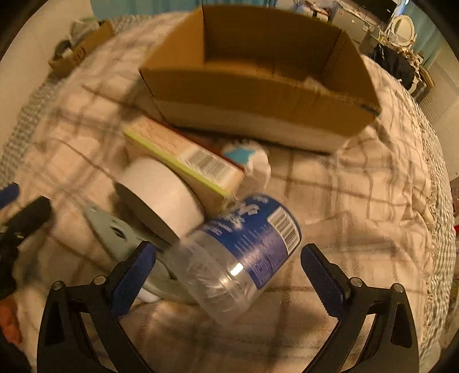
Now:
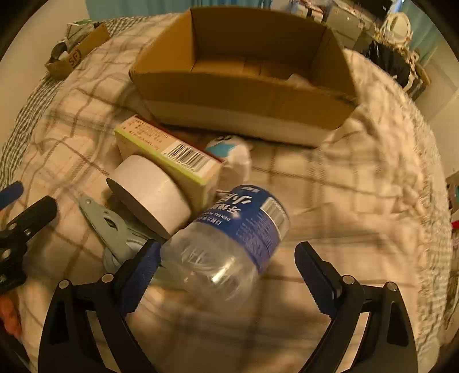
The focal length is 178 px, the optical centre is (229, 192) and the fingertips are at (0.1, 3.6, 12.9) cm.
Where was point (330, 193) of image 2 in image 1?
[347, 201]
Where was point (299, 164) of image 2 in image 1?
[317, 171]
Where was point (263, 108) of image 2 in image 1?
[280, 111]
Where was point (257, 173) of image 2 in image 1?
[274, 181]
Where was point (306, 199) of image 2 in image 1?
[324, 208]
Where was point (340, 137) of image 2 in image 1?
[355, 144]
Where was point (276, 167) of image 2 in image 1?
[294, 175]
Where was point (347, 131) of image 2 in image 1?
[361, 137]
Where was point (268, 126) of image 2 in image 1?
[287, 131]
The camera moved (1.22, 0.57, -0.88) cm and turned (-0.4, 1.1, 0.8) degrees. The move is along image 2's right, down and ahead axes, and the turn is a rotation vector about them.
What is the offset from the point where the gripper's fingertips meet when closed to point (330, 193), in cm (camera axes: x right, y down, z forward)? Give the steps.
Match in image 1: (347, 201)
Lens distortion: too large to triangulate
Estimated depth ≈ 16.4 cm
Right of the camera ≈ 10.6 cm
Down from the camera ≈ 0.1 cm
Offset = (right, down, depth) - fingertips = (10.6, 0.1, 16.4) - (0.1, 3.6, 12.9) = (10.5, -3.5, 3.5) cm
Between the fingers? no
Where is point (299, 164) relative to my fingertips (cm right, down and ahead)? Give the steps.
Match in image 1: (317, 171)
Lens distortion: too large to triangulate
Estimated depth ≈ 18.6 cm
Right of the camera ≈ 7.9 cm
Down from the camera ≈ -3.1 cm
Offset = (right, down, depth) - fingertips = (7.9, -3.1, 18.6) - (0.1, 3.6, 12.9) = (7.8, -6.7, 5.7) cm
Between the fingers? no
